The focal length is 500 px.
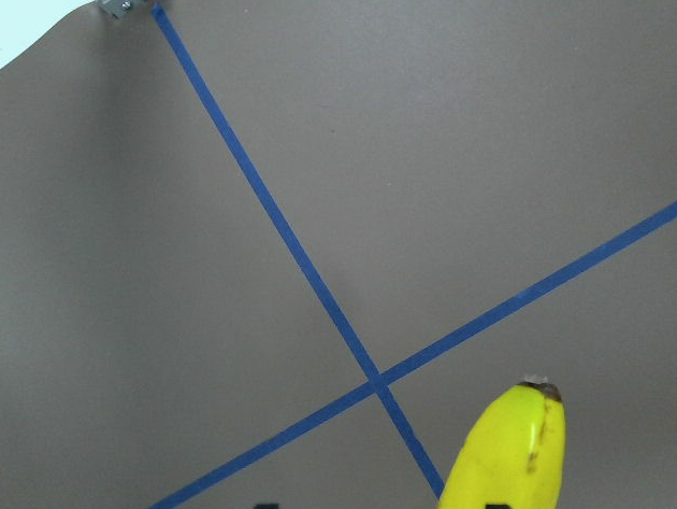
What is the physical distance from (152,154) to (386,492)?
329 mm

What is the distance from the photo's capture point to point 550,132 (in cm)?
37.2

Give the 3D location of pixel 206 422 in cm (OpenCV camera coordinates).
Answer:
(-10.5, 13.4, 39.6)

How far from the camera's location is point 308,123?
399 millimetres

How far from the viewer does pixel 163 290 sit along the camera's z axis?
408mm

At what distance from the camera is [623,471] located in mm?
351

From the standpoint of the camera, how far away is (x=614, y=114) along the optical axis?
36.6 cm

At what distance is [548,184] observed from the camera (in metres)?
0.370

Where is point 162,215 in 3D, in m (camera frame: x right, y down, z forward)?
(-0.146, -0.032, 0.412)

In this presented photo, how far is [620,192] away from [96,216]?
416 mm

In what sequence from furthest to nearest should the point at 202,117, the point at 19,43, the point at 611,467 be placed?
the point at 19,43 > the point at 202,117 > the point at 611,467

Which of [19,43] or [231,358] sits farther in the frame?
[19,43]

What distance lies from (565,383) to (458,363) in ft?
0.253

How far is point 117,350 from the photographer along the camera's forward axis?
410mm

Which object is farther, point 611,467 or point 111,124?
point 111,124

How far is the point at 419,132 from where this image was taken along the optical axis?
1.266 ft

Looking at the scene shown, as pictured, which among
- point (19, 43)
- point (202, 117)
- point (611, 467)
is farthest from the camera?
point (19, 43)

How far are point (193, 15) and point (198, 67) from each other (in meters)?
0.045

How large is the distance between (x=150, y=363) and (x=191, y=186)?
148 millimetres

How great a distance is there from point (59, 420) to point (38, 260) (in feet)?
0.446

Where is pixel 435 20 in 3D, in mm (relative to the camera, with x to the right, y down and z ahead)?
(76, -184, 389)

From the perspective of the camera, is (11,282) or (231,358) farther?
(11,282)

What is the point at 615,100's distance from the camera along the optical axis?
0.367 metres
